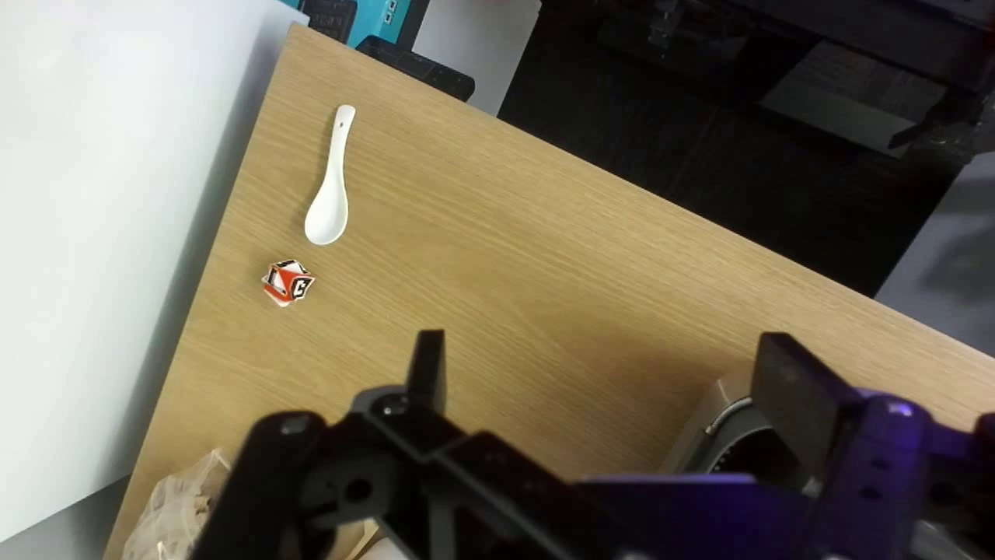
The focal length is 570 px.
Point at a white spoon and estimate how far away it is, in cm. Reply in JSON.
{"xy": [331, 194], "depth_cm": 57.0}
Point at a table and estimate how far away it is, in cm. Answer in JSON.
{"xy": [545, 256], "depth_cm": 53.5}
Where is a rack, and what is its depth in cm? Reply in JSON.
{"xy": [733, 425], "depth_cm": 37.2}
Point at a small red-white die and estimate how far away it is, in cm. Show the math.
Position in the image: (288, 283)
Opposite edges: (271, 264), (301, 298)
Apparent span = sqrt((301 - 271)^2 + (298 - 264)^2) = 45 px
Physical span ≈ 4.5 cm
Depth = focal length * physical span / apparent span = 570 * 4.5 / 45 = 57.0 cm
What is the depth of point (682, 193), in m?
1.227
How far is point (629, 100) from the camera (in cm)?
122.6
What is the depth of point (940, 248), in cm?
97.6
